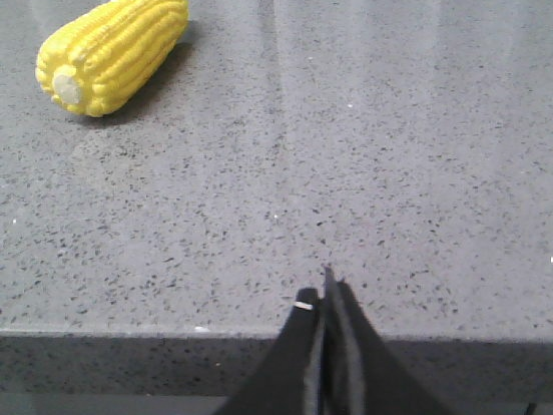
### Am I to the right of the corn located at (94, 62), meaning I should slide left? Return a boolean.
true

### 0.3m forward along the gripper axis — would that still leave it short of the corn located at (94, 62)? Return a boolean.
false

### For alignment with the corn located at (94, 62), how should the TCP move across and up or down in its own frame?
0.124m left and 0.041m up

